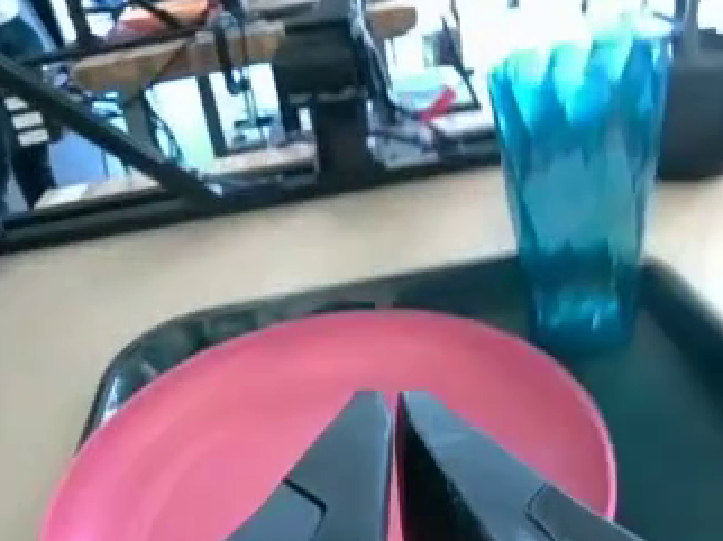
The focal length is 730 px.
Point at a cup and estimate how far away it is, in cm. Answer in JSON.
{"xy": [582, 173], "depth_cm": 36.6}
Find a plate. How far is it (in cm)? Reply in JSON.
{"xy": [227, 465], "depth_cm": 38.1}
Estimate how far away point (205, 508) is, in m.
0.36
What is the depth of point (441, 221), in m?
0.64
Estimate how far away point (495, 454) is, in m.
0.08
